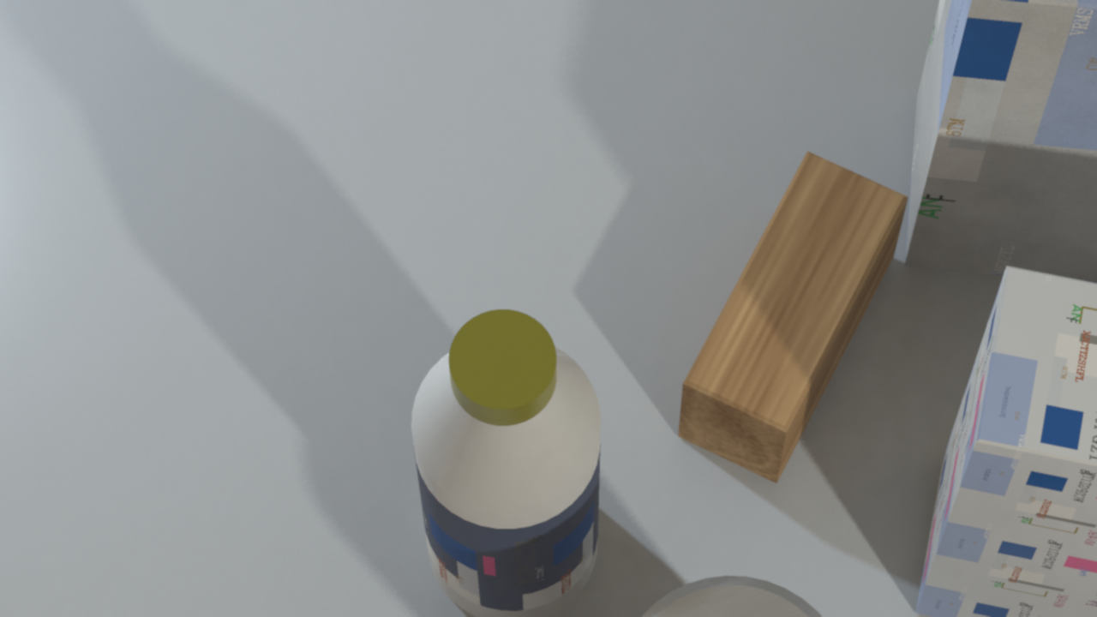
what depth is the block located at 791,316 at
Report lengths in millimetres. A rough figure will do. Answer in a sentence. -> The block located at 791,316 has a depth from the camera of 967 mm.
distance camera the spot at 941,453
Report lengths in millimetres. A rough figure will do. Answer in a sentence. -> By my estimate, the spot at 941,453 is 1002 mm from the camera.
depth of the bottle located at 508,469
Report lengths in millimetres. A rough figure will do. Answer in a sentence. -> The camera sees the bottle located at 508,469 at a depth of 865 mm.
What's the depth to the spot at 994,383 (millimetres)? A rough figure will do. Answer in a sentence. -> Looking through the camera, the spot at 994,383 is about 840 mm away.
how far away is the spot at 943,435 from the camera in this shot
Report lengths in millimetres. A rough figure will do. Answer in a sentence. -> The camera sees the spot at 943,435 at a depth of 1004 mm.
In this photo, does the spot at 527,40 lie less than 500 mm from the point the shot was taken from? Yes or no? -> No.
